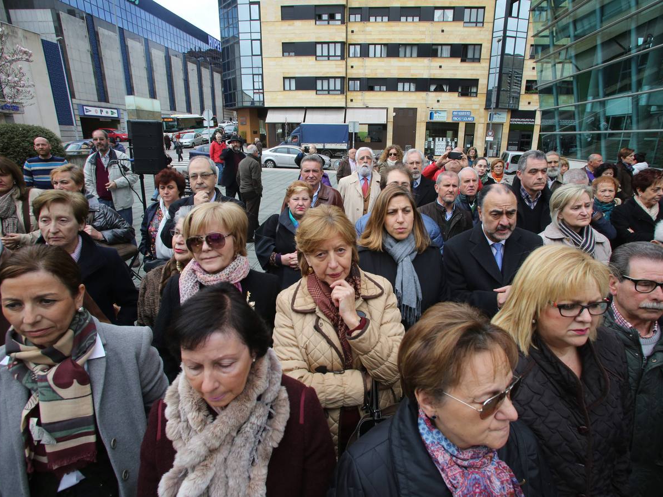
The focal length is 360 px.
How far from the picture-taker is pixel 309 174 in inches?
207

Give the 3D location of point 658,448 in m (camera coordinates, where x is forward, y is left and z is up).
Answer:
(2.12, -2.00, -1.22)

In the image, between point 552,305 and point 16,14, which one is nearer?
point 552,305

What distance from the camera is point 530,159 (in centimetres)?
438

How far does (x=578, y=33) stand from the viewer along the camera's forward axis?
15348mm

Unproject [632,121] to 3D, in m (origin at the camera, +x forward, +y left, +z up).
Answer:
(12.67, -11.01, 4.63)

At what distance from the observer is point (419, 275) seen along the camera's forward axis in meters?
3.02

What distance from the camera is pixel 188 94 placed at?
74445 millimetres

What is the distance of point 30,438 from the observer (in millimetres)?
1794

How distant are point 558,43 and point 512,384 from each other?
21.3 metres

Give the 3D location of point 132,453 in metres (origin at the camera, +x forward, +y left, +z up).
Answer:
(1.91, 1.02, -1.05)

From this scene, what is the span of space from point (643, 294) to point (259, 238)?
3198 millimetres

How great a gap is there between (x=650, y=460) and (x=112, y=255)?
405 centimetres

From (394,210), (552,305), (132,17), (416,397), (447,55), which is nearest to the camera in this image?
(416,397)

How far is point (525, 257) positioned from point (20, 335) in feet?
11.3

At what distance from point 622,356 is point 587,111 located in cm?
1798

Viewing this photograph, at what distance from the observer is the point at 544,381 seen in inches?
67.8

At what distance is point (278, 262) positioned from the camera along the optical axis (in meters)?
3.61

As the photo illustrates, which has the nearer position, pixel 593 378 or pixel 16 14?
pixel 593 378

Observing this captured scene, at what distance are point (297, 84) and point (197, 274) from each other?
41.3 meters

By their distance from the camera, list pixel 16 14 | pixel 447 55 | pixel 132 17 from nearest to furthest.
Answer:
1. pixel 447 55
2. pixel 16 14
3. pixel 132 17

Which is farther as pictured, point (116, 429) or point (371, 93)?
point (371, 93)

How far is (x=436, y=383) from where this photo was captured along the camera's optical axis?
1.33 meters
